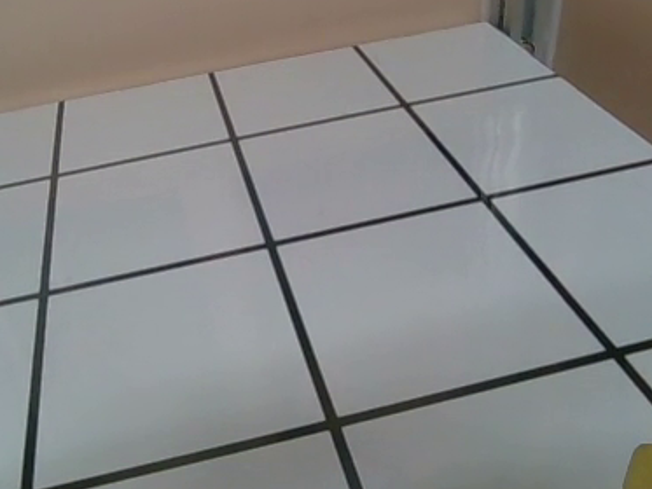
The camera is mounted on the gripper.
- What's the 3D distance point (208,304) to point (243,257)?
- About 31 millimeters.
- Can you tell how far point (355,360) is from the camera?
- Estimated at 248 millimeters.
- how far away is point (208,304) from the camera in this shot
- 276 millimeters or so.
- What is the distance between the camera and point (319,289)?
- 280 millimeters or so.
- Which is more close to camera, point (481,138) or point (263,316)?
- Should be point (263,316).
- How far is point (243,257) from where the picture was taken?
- Roughly 298 millimeters from the viewpoint.
